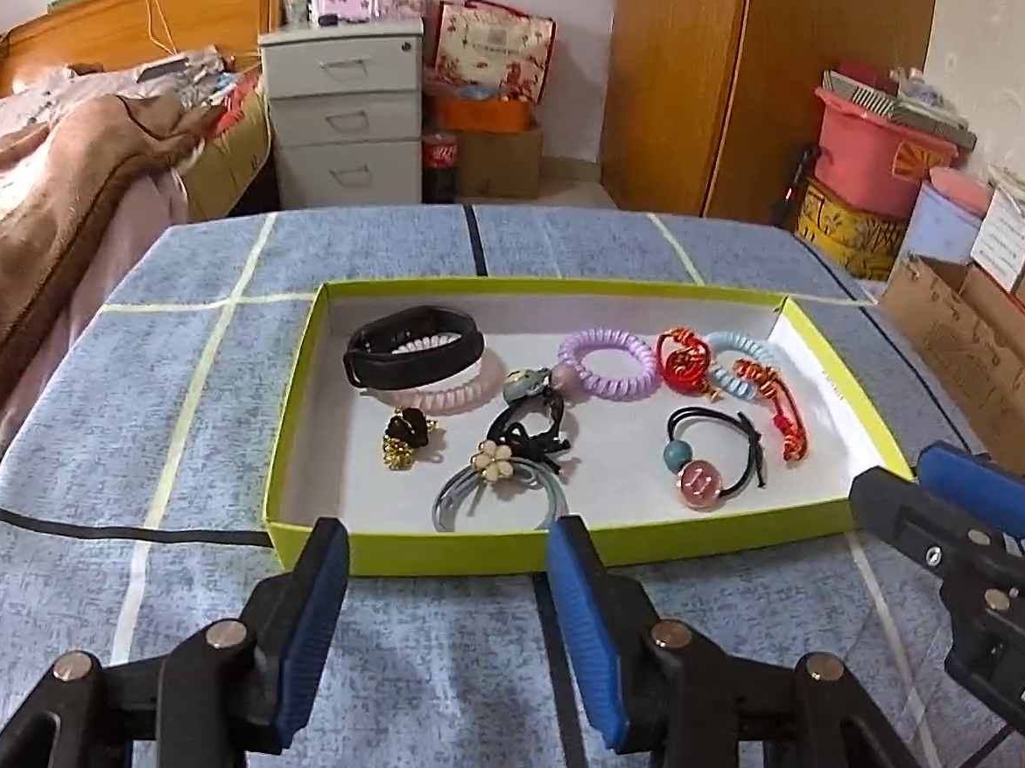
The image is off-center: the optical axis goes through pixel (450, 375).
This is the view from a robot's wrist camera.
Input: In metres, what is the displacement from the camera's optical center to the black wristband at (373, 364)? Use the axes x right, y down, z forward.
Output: -0.032, -0.012, 0.236
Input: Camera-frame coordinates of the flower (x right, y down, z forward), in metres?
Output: 0.019, 0.026, 0.209
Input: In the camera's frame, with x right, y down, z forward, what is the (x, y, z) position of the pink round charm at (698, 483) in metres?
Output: 0.106, 0.038, 0.205
